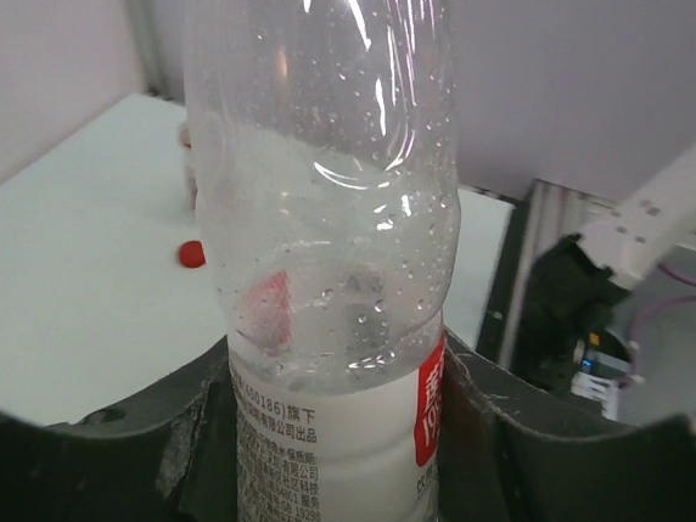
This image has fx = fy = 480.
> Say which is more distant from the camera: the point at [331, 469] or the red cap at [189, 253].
The red cap at [189, 253].
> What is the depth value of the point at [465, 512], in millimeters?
97mm.
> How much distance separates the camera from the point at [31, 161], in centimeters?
72.7cm.
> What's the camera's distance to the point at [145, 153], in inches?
29.9in.
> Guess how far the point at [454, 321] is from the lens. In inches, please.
23.1in.
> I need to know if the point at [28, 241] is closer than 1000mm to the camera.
Yes.
